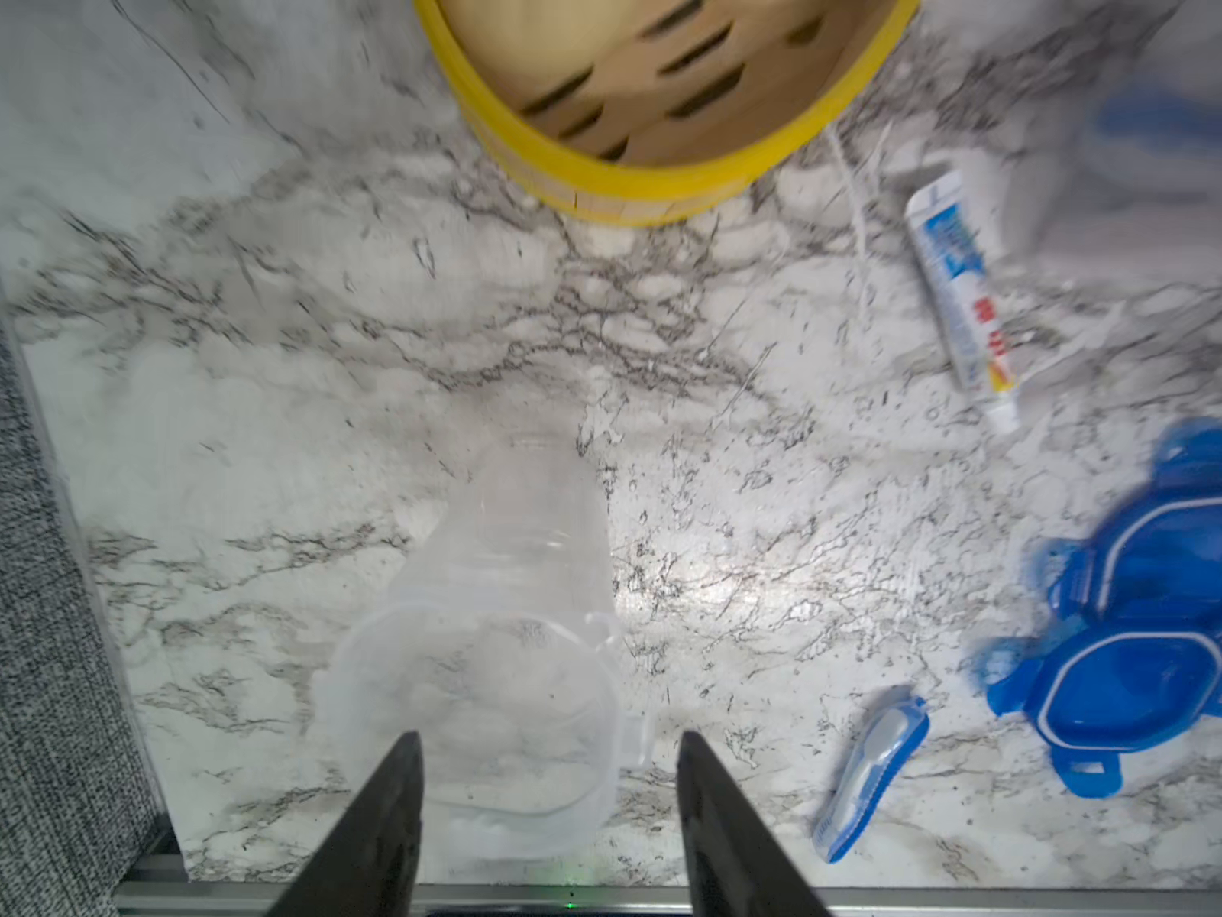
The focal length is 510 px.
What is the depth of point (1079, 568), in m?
0.248
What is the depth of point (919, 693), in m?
0.276
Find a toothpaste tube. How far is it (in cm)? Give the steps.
Position in the image: (947, 250)
Edges: (930, 185), (999, 433)
Size in the image = sqrt((999 - 930)^2 + (433 - 185)^2) = 257 px
Actual size: about 10.9 cm
Depth = focal length * actual size / size in the image = 510 * 10.9 / 257 = 21.6 cm
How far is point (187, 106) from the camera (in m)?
0.214
